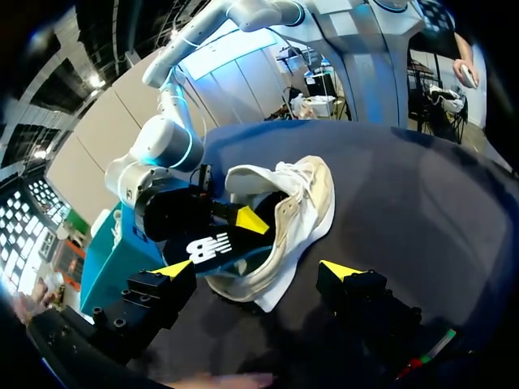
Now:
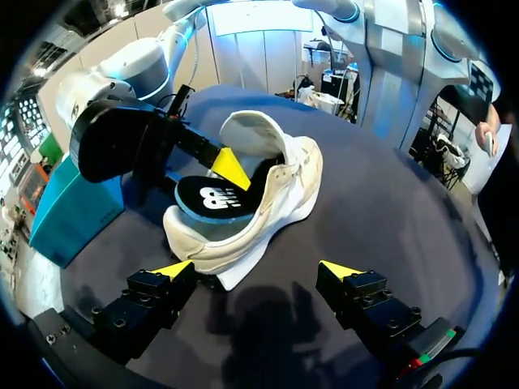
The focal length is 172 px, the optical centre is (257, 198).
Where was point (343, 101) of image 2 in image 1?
[333, 96]
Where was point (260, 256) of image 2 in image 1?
[292, 277]
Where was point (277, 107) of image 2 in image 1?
[274, 132]
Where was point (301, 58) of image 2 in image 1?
[279, 71]
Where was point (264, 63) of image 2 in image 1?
[249, 89]
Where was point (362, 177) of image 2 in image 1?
[370, 172]
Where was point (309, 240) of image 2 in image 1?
[335, 250]
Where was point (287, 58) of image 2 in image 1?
[267, 77]
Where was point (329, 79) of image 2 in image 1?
[313, 81]
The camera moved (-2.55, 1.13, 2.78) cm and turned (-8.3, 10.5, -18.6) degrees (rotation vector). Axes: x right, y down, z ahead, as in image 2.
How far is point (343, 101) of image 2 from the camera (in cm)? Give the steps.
In image 1: (333, 96)
Lens distortion: too large to triangulate
Depth: about 206.0 cm
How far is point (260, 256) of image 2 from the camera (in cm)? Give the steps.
In image 1: (292, 277)
Lens distortion: too large to triangulate
Depth: about 21.6 cm
